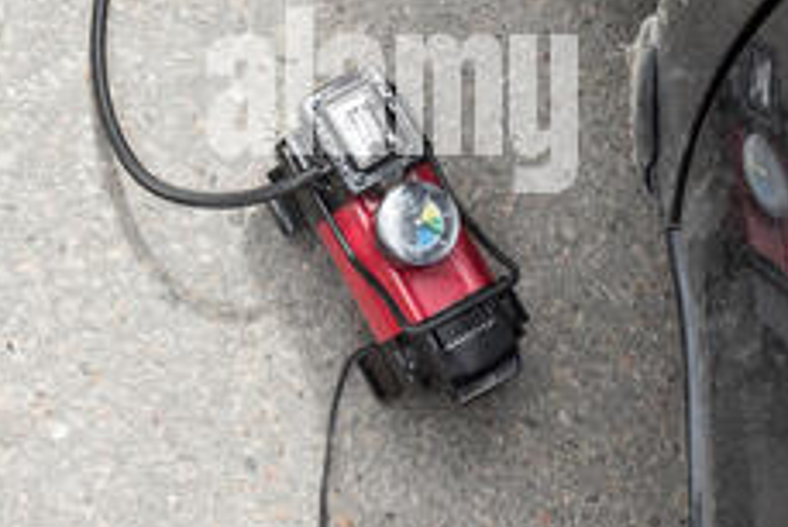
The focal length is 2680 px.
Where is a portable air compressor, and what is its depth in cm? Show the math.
Location: (400, 242)
Endpoints: (318, 91), (483, 390)
Size in the image = √((483 - 318)² + (390 - 91)²) = 342 px
True size ≈ 23.0 cm
Distance from the camera = focal length · true size / size in the image = 2680 · 23.0 / 342 = 180.2 cm
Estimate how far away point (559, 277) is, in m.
1.95
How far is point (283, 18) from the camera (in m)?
1.94
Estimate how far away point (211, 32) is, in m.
1.93
